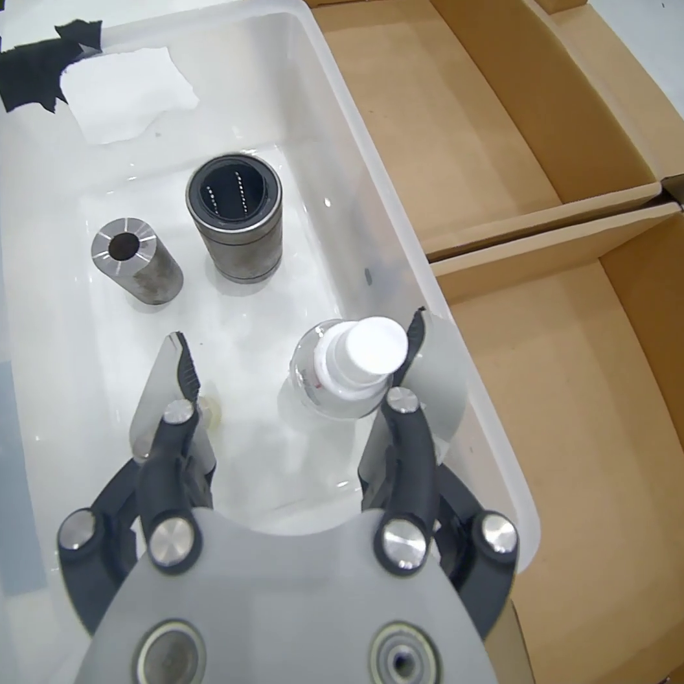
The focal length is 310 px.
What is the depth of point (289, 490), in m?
0.197
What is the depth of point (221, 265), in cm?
20.5
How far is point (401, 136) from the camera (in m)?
0.261
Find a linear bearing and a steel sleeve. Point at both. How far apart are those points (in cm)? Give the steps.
Linear bearing: pixel (239, 220), depth ~ 16.3 cm
Steel sleeve: pixel (139, 261), depth ~ 17.5 cm
Gap across the image ~ 6.2 cm
Depth gap = 17.5 - 16.3 = 1.2 cm
Total distance = sqrt(gap across the image**2 + depth gap**2) = sqrt(6.2**2 + 1.2**2) = 6.3 cm
